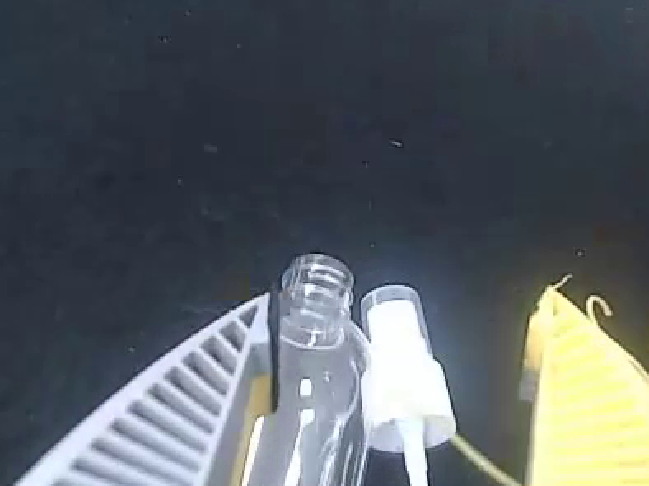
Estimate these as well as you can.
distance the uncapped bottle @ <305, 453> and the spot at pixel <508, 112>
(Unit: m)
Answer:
approximately 0.173 m
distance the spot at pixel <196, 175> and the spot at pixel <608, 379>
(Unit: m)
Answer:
approximately 0.180 m
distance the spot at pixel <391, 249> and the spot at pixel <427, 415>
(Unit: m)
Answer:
approximately 0.073 m
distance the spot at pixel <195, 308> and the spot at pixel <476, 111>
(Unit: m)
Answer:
approximately 0.144 m
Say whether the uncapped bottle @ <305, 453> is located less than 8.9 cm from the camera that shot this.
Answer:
no
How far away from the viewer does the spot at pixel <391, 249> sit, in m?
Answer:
approximately 0.249 m
